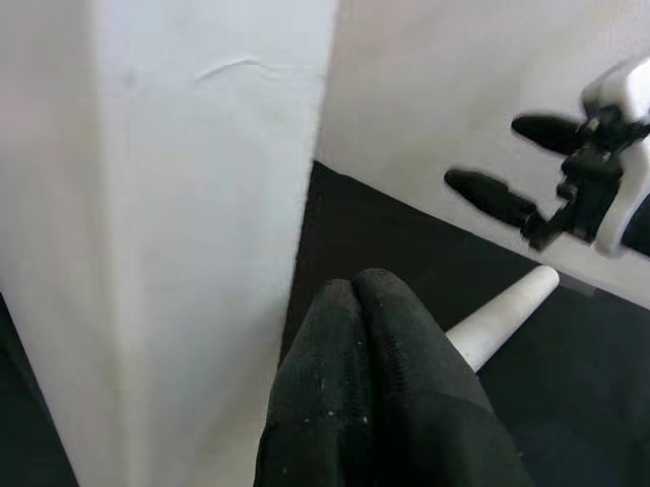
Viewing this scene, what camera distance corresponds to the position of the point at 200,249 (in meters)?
0.071

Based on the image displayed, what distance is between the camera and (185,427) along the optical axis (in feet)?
0.280

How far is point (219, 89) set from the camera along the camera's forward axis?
0.063m

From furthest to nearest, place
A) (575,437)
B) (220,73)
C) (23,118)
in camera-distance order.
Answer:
(575,437), (23,118), (220,73)

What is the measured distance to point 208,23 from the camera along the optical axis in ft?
0.199

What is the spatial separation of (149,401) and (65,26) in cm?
6.6

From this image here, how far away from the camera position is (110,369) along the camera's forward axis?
76 mm

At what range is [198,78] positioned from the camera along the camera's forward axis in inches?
2.44

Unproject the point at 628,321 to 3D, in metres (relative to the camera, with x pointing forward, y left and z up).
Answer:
(0.460, -0.334, -0.088)

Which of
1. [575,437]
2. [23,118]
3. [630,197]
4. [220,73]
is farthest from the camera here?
[575,437]

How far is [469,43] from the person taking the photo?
1.669 feet

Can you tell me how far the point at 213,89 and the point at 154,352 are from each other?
47 millimetres

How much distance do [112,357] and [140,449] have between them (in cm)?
2.3

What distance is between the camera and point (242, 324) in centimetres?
8.4

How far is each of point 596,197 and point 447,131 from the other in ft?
1.128

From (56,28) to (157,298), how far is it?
0.157ft

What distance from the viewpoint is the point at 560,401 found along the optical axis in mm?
364

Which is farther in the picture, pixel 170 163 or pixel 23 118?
pixel 23 118

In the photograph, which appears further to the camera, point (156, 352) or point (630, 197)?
point (630, 197)

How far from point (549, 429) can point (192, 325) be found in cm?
35.8

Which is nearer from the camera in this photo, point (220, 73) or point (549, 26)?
point (220, 73)

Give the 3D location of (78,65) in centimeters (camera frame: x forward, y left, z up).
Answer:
(6.3, 3.8, 2.7)

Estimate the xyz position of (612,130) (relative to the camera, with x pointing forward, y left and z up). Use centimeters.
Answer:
(22.9, -15.8, 6.2)
